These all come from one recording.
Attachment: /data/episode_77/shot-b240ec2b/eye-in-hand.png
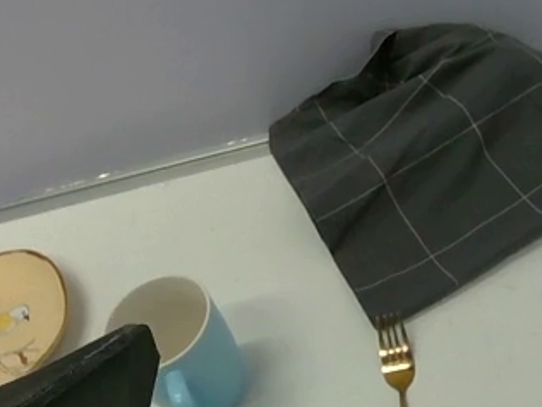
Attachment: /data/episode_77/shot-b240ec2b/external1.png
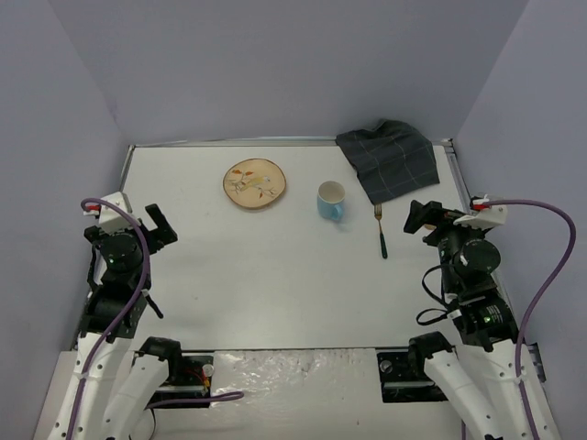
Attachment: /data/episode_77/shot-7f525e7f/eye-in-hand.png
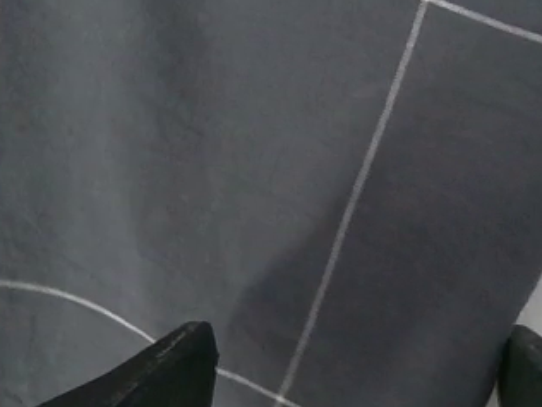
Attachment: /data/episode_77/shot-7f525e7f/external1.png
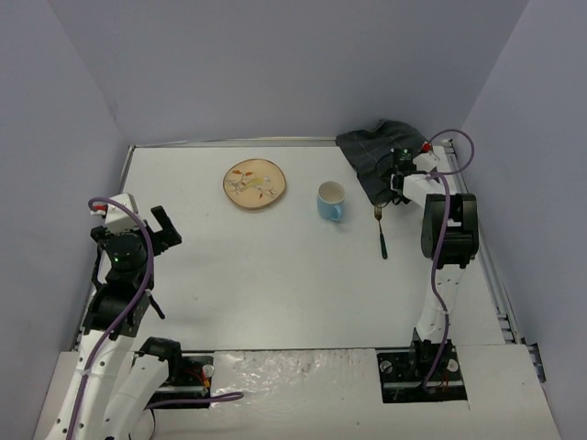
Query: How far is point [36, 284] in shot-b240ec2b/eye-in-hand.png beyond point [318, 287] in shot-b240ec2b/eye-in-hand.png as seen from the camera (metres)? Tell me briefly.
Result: 0.102m, approximately.
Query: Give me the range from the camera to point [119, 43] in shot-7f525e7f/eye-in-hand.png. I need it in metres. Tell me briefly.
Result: I'd say 0.155m.
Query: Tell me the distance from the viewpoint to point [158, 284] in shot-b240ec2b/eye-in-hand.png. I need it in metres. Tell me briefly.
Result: 0.508m or so.
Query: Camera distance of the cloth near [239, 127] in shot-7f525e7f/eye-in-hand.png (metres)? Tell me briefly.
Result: Estimated at 0.148m.
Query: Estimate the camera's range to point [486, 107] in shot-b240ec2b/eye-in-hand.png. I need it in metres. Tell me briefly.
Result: Close to 0.610m.
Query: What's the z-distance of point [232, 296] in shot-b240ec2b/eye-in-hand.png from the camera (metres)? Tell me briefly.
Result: Depth: 0.609m.
